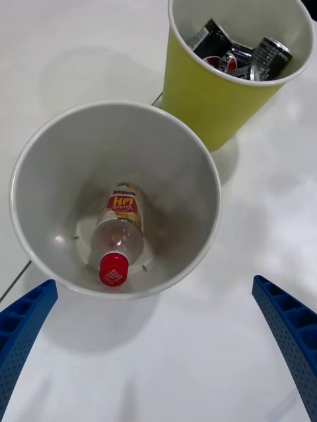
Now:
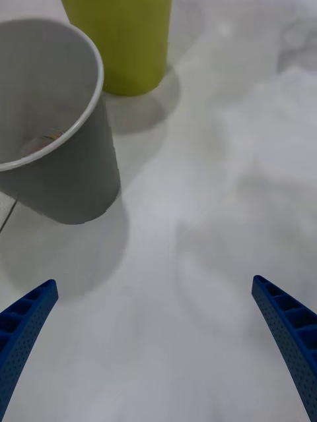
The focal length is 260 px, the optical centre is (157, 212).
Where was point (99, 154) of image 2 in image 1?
[177, 261]
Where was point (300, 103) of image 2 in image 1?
out of view
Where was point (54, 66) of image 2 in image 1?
[152, 146]
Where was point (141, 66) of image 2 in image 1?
[214, 138]
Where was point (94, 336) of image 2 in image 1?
[105, 396]
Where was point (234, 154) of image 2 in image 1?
[268, 247]
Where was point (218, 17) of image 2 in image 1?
[289, 96]
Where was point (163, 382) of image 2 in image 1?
out of view
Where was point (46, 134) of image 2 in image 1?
[106, 182]
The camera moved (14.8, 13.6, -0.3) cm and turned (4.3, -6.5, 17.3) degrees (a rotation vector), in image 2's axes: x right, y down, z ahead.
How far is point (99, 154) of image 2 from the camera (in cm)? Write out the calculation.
Match in image 1: (177, 261)
Lens distortion: small
Without the rotation = (177, 261) rotated by (-4.3, 6.5, -17.3) degrees = (224, 269)
Parallax in x = 224 - 99 = 125 px
Pixels from centre = 224 - 157 = 67 px
Depth = (focal length · move right - pixels from centre · move ahead) / parallax = (260 · 14.8 - 67 · (-0.3)) / 125 = (3848 - (-20.1)) / 125 = 3868.1 / 125 = 30.9 cm
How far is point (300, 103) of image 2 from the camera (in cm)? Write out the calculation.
Match in image 1: out of view, so can't triangulate
Estimated depth ≈ 50.9 cm
